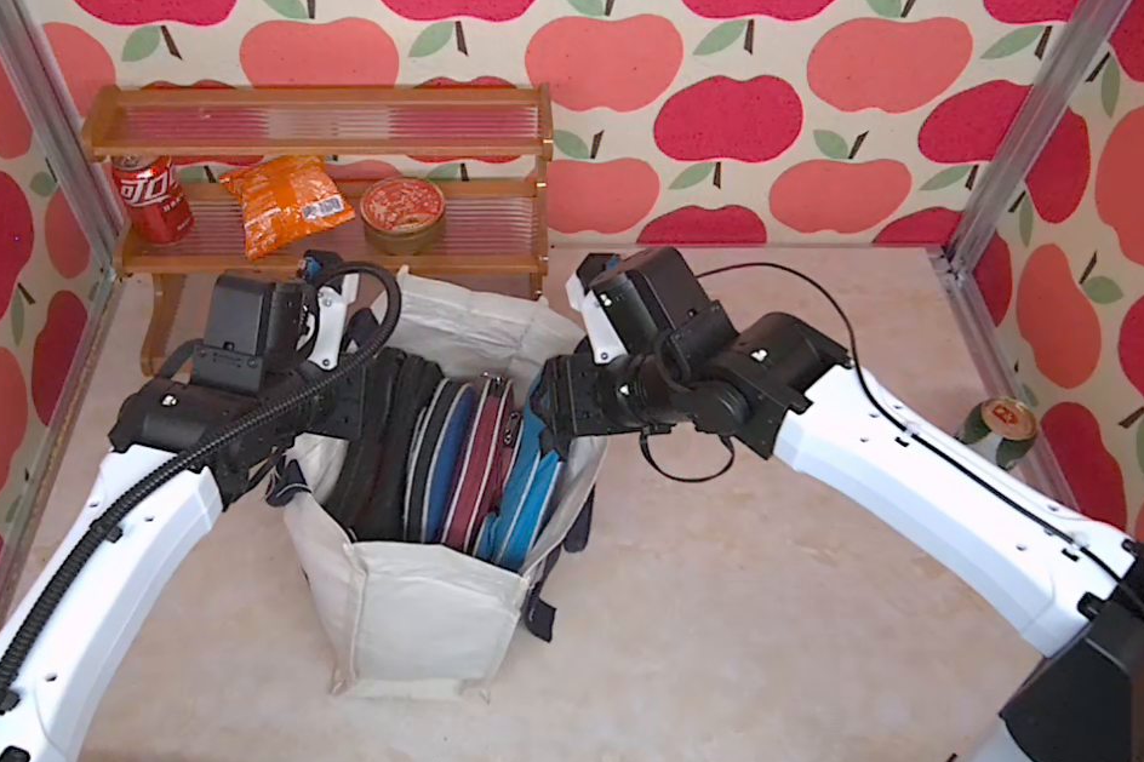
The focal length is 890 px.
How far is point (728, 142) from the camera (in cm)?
114.7
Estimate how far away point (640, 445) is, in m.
0.691
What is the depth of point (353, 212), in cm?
102.4
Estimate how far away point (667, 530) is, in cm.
97.0
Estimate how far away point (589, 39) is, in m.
1.035
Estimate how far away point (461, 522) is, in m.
0.797
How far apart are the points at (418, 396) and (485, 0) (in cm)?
46.6
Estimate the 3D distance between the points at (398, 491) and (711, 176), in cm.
65.5
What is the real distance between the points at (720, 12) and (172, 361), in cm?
74.0
